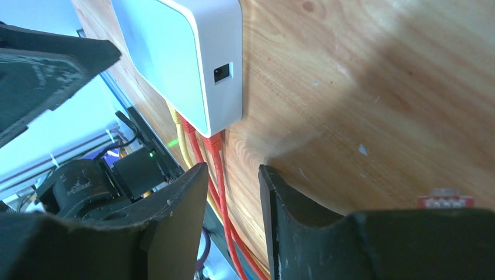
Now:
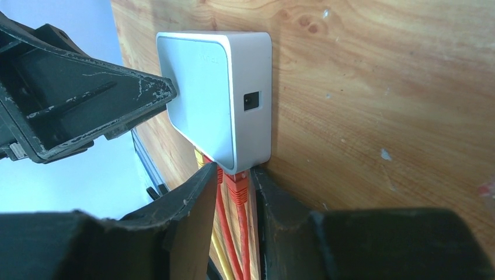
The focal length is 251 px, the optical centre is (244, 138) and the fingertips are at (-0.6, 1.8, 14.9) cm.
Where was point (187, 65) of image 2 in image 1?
[147, 23]
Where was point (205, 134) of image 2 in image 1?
[175, 94]
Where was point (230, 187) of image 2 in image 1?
[205, 141]
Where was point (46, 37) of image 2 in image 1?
out of view
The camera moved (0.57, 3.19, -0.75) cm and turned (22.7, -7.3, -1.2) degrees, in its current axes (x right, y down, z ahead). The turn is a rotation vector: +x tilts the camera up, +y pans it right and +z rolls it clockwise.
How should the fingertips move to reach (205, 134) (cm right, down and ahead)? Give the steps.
In image 1: (175, 94)
Lens distortion: small
Without the rotation = (175, 94) rotated by (-22.7, 7.3, 1.2) degrees = (208, 194)
Shift in y = 194 − 134 = 60 px
Pixels from centre = 194 − 138 = 56 px
Depth = (focal length × move down − pixels from centre × move ahead) / shift = (251 × 3.19 − 56 × (-0.75)) / 60 = (800.69 − (-42)) / 60 = 842.69 / 60 = 14.0 cm
Right of the camera = (x − centre x) × depth / focal length = (205 − 244) × 14.0 / 251 = -2.2 cm
Down from the camera = (y − centre y) × depth / focal length = (134 − 138) × 14.0 / 251 = -0.2 cm
Offset = (right, down, depth) − fingertips = (-2.2, -0.2, 14.0) − (-0.6, 1.8, 14.9) = (-1.6, -2.0, -0.9) cm
Between the fingers? no
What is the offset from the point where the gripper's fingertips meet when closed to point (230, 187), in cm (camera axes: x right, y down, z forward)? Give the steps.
In image 1: (205, 141)
Lens distortion: small
Without the rotation = (205, 141) rotated by (-22.7, 7.3, 1.2) degrees = (235, 245)
Shift in y = 245 − 187 = 58 px
Pixels from centre = 245 − 138 = 107 px
Depth = (focal length × move down − pixels from centre × move ahead) / shift = (251 × 3.19 − 107 × (-0.75)) / 58 = (800.69 − (-80.25)) / 58 = 880.94 / 58 = 15.2 cm
Right of the camera = (x − centre x) × depth / focal length = (230 − 244) × 15.2 / 251 = -0.8 cm
Down from the camera = (y − centre y) × depth / focal length = (187 − 138) × 15.2 / 251 = 3.0 cm
Offset = (right, down, depth) − fingertips = (-0.8, 3.0, 15.2) − (-0.6, 1.8, 14.9) = (-0.2, 1.2, 0.3) cm
Between the fingers? yes
